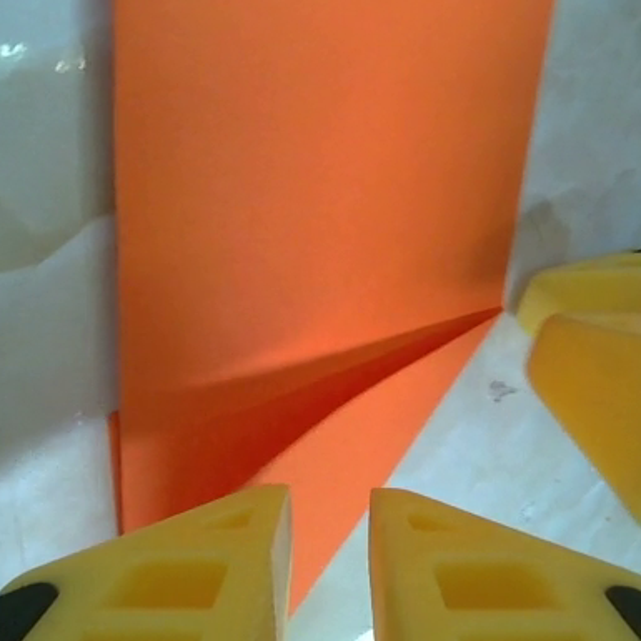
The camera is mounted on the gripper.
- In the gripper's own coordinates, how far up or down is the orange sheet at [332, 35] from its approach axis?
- up by 6.0 centimetres
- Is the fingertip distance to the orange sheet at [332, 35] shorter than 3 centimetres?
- nope
